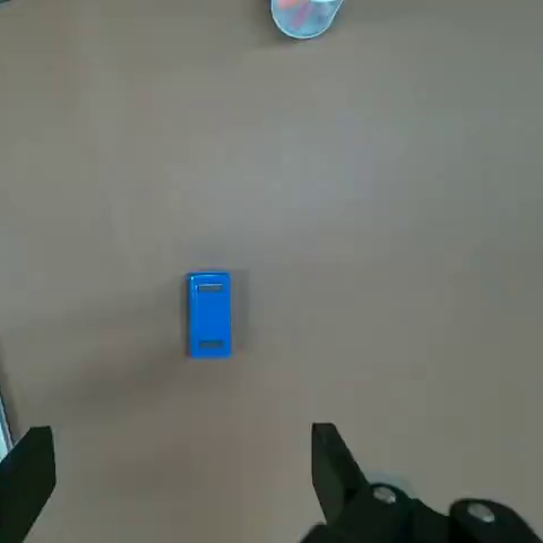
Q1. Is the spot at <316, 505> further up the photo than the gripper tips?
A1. No.

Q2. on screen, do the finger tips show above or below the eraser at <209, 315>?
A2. In the picture, the finger tips are below the eraser at <209, 315>.

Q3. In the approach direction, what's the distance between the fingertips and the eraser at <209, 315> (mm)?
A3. Roughly 391 mm ahead of the tips.

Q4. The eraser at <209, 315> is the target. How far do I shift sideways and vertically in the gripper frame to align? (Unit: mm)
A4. It's 6 mm to the right and 43 mm down in the gripper's frame.

